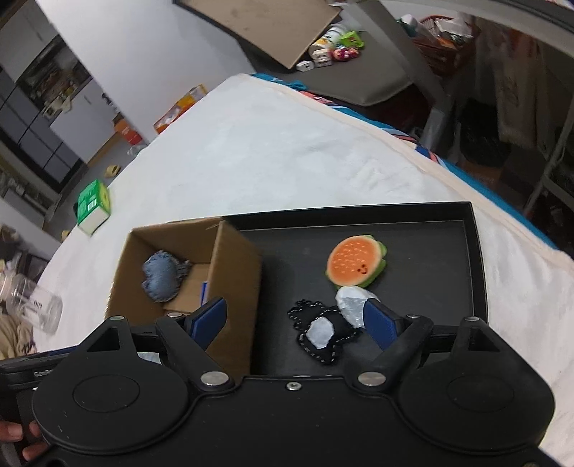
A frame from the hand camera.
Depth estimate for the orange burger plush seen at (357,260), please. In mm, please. About 252 mm
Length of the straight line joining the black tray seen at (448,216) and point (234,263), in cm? About 23.3 cm
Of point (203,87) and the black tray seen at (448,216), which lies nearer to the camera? The black tray seen at (448,216)
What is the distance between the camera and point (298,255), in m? About 0.313 m
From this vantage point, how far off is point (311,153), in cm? About 38.5 cm
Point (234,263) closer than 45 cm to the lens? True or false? True
